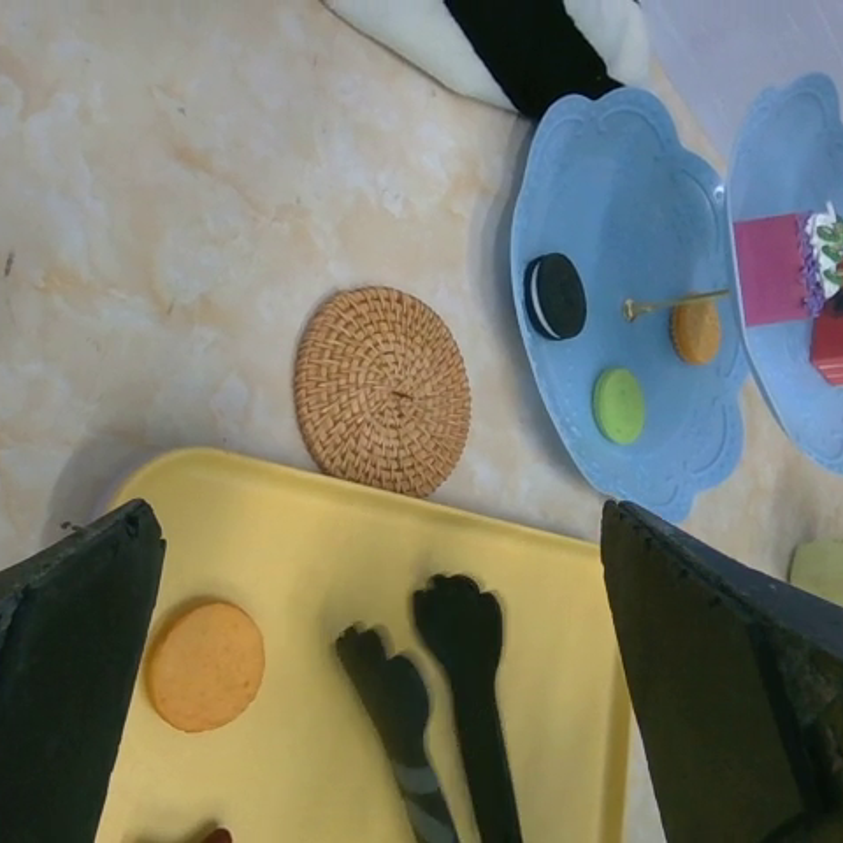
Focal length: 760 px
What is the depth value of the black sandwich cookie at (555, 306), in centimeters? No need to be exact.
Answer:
40 cm
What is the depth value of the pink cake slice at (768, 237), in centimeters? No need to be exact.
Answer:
32 cm
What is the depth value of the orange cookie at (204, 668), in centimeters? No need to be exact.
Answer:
26 cm
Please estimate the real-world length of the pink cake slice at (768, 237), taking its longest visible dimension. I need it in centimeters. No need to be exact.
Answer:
5 cm
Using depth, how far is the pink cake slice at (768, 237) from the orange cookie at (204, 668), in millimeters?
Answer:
286 mm
